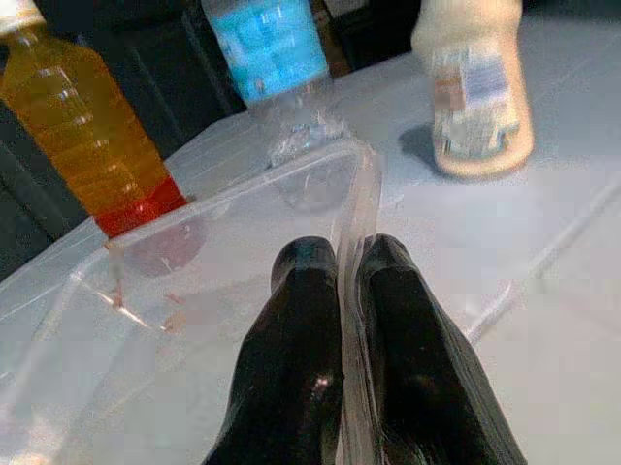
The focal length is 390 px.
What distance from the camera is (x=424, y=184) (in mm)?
268

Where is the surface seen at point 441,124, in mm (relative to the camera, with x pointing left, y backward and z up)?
(-81, -242, 63)

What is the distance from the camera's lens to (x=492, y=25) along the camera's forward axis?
19.8 cm

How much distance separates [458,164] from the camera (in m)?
0.246

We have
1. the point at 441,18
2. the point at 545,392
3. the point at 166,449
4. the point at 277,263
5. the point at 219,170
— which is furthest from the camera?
the point at 219,170

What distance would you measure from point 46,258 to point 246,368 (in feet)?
1.656

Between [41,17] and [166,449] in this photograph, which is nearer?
[166,449]

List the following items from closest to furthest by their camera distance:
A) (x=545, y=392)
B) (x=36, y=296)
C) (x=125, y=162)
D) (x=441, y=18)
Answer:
(x=545, y=392), (x=441, y=18), (x=125, y=162), (x=36, y=296)

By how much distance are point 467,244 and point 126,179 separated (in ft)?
0.732

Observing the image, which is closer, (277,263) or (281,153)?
(277,263)

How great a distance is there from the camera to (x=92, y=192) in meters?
0.274

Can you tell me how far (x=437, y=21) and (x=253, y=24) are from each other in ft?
0.337

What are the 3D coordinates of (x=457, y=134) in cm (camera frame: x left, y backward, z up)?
(-8.9, -23.5, 5.6)

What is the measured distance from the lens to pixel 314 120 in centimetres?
25.9

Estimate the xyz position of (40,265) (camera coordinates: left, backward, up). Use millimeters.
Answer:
(311, -450, -45)

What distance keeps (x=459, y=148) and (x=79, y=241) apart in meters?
0.440

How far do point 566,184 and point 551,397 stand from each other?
0.134 metres

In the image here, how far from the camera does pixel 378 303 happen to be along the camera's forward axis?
6.9cm

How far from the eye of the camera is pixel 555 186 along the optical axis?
0.213m

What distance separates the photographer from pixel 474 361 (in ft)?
0.211

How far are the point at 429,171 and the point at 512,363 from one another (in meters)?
0.169

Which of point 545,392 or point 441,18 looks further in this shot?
point 441,18

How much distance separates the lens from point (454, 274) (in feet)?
0.603
